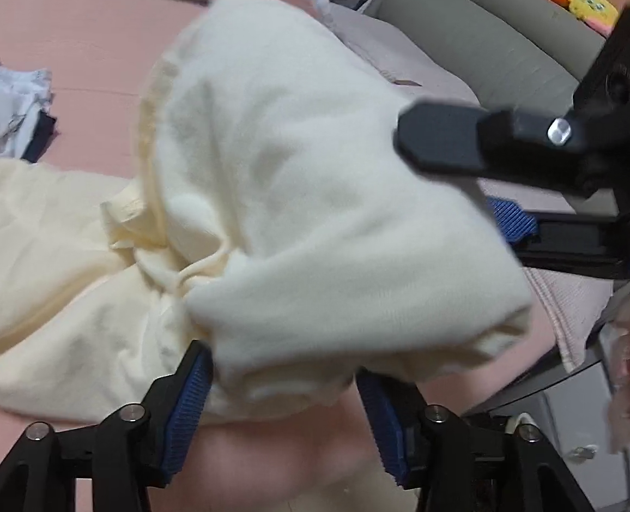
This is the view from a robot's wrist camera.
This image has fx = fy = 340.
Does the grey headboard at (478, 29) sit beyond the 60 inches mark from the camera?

no

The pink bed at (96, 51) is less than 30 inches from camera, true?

yes

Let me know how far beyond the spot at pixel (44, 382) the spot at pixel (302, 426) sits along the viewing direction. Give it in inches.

3.2

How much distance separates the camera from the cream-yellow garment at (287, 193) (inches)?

3.3

